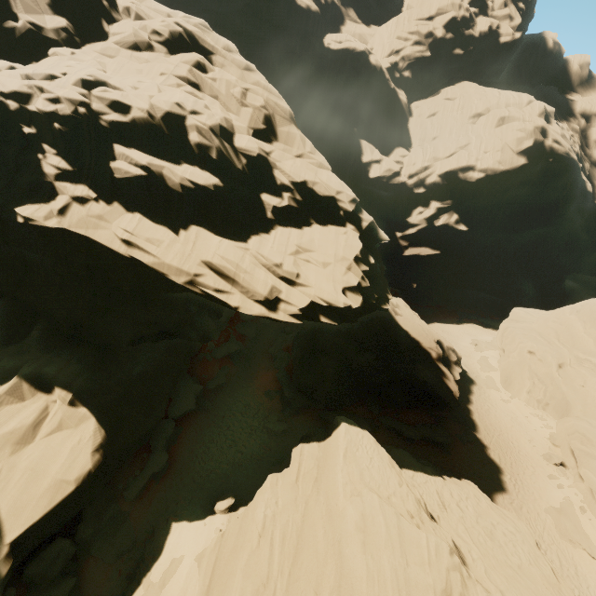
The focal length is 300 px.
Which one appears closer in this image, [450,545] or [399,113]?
[450,545]

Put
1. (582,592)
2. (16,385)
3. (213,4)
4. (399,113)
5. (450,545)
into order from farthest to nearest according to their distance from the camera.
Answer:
(399,113) → (213,4) → (582,592) → (16,385) → (450,545)

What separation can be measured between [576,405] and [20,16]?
53.1 meters

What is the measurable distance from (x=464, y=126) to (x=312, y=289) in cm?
5816

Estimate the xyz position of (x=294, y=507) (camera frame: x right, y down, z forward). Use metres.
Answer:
(-0.15, 9.70, 13.77)

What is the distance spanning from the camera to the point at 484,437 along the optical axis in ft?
96.1

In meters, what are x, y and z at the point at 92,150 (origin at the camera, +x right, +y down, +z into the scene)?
(-11.19, -8.04, 16.23)

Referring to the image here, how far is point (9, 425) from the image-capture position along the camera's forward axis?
44.5ft

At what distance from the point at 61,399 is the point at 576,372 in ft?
147

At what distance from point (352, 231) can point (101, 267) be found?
15202 mm

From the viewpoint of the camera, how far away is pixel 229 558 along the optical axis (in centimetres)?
1375

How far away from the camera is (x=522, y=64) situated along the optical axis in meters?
69.5

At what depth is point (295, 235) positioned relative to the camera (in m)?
18.4

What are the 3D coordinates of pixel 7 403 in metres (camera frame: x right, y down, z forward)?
(-13.73, 5.00, 14.10)

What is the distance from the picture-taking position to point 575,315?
35.2 m

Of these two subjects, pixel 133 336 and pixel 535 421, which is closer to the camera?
pixel 133 336

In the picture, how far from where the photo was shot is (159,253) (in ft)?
49.8

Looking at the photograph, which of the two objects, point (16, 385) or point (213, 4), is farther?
point (213, 4)

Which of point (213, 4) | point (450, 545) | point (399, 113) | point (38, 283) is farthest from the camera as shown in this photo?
point (399, 113)

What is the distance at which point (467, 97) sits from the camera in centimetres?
5591

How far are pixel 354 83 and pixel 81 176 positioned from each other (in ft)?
195

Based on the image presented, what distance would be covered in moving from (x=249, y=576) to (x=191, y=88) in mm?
26147

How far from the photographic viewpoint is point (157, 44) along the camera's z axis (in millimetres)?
19578
